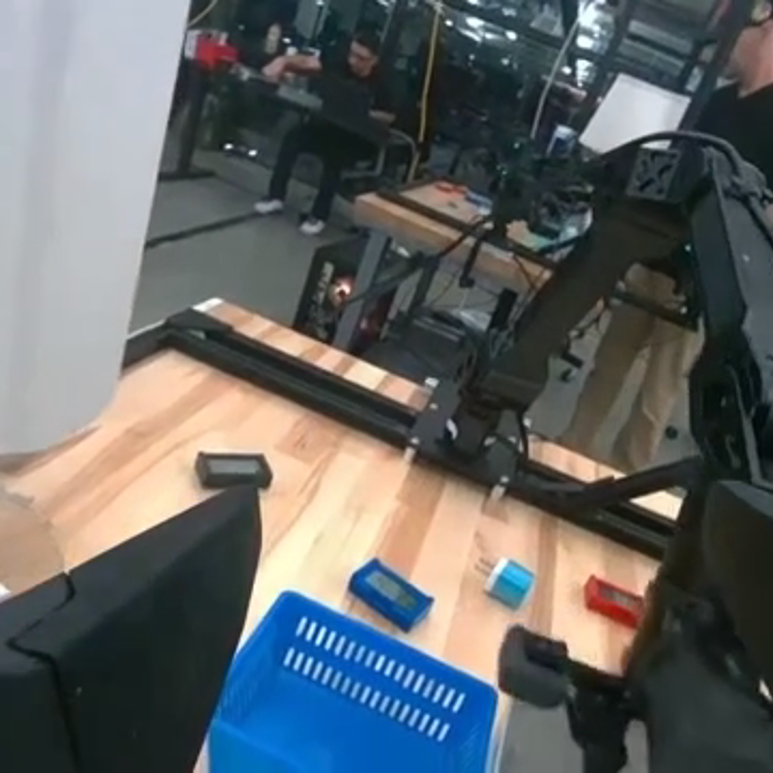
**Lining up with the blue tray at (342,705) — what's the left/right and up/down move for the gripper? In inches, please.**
left by 2.7 inches, down by 11.6 inches

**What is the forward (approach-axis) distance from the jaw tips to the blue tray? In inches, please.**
10.4 inches

